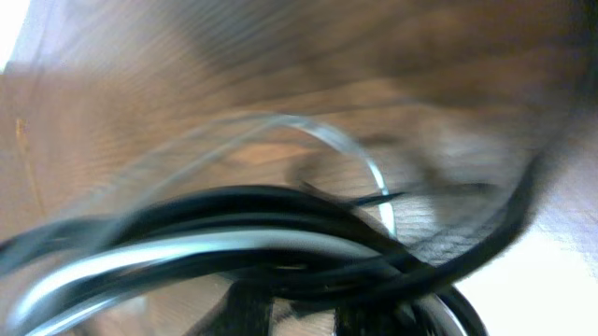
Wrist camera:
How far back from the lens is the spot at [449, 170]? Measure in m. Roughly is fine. about 0.14 metres
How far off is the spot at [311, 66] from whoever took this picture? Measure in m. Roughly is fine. about 0.18 metres
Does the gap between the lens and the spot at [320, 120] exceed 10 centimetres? yes
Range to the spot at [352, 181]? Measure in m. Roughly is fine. about 0.17 metres
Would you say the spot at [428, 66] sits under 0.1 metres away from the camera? no
